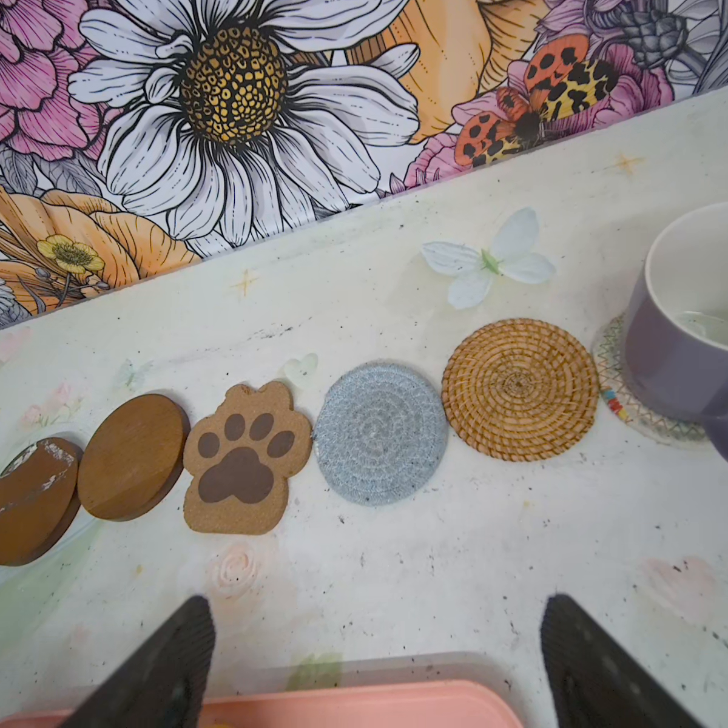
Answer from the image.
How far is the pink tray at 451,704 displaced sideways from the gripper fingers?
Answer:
4.3 centimeters right.
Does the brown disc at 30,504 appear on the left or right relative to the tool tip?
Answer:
Left.
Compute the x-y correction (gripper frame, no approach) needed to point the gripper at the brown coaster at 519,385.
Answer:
10.7 centimeters right, 4.6 centimeters down.
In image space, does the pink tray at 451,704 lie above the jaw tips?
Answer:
No.
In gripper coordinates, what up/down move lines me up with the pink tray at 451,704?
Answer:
16.2 centimeters down.
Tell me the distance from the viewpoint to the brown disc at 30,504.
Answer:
37.4 centimeters.
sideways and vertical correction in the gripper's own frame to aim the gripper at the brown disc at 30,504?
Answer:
31.4 centimeters left, 17.2 centimeters down.
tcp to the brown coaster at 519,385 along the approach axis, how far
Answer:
20.1 centimeters.
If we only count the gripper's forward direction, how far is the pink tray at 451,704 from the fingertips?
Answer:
6.6 centimeters.
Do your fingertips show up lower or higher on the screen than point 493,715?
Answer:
Higher.
